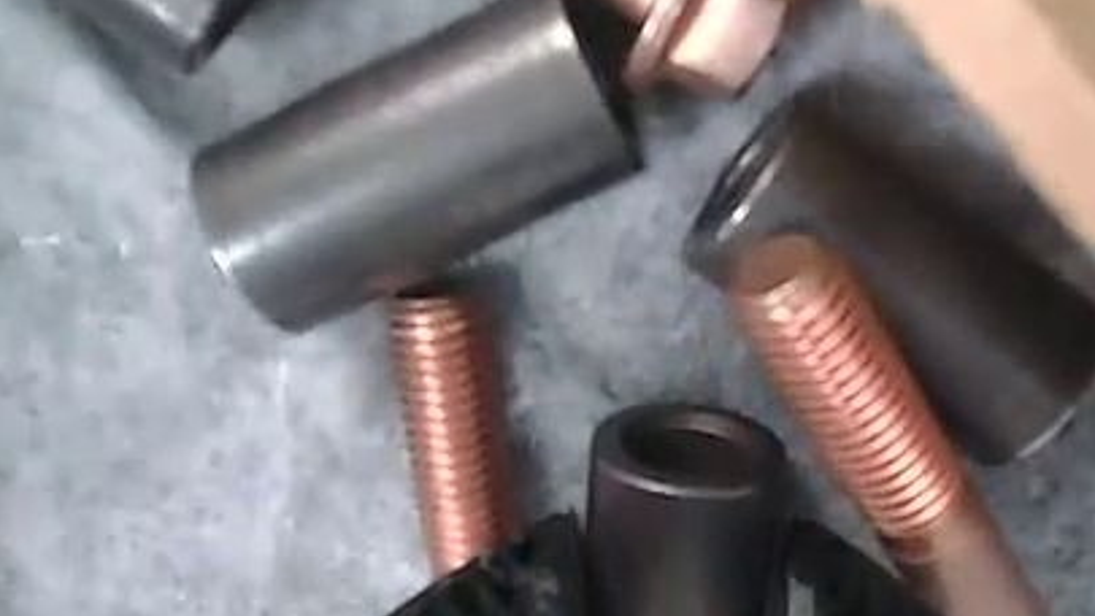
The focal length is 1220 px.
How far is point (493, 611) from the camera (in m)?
0.110
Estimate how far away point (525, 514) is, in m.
0.123
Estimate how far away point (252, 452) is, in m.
0.122
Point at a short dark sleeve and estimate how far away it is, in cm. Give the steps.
Location: (674, 590)
Opposite edges: (588, 587), (762, 607)
Span in the image = √((762 - 588)² + (607 - 587)²) = 175 px
Actual span ≈ 1.6 cm
Distance from the camera = focal length · actual span / span in the image = 1220 · 1.6 / 175 = 11.2 cm
